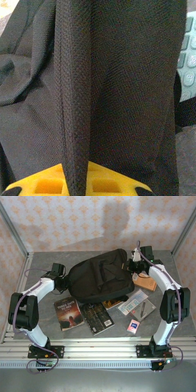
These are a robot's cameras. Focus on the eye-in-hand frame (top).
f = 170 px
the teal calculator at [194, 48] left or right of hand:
right
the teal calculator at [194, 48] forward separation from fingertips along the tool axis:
6.0 inches
